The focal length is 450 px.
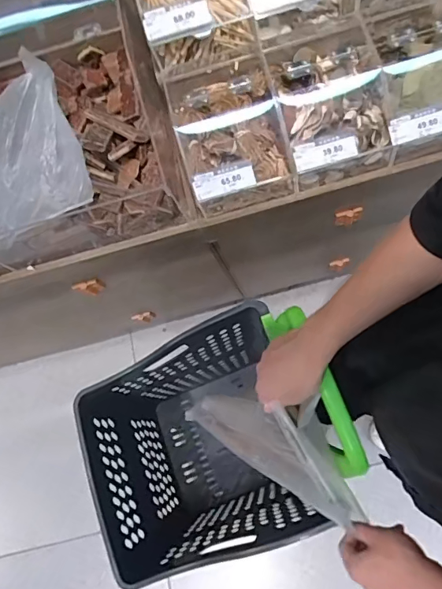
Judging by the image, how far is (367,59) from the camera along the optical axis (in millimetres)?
718

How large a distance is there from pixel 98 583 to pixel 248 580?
1.362ft

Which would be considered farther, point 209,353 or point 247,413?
point 209,353

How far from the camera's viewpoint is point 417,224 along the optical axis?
389mm

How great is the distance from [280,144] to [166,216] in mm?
232

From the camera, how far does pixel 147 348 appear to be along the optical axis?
1.507 m

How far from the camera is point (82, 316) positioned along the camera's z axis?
1.224 m

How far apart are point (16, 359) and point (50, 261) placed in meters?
0.719

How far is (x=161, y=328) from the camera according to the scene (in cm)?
147.1

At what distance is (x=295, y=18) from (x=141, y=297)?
0.762 meters

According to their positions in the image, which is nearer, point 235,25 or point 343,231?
point 235,25

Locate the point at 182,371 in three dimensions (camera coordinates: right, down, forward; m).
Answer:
(-0.088, 0.176, 1.067)

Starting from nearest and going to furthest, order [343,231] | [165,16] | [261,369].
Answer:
1. [261,369]
2. [165,16]
3. [343,231]

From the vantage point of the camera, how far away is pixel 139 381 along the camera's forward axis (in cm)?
102.1

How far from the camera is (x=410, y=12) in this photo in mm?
685

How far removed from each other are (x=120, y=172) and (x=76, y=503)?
1066 millimetres

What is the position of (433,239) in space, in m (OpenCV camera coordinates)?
(0.187, -0.048, 0.383)

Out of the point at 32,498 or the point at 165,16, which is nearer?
the point at 165,16

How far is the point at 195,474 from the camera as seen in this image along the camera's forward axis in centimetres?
126.7

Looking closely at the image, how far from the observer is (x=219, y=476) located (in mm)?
1273

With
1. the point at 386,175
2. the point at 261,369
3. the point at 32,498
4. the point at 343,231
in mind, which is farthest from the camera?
the point at 32,498

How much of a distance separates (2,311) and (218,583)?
903 mm

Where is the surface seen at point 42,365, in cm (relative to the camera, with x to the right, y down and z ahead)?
(-56.9, 22.3, 148.9)
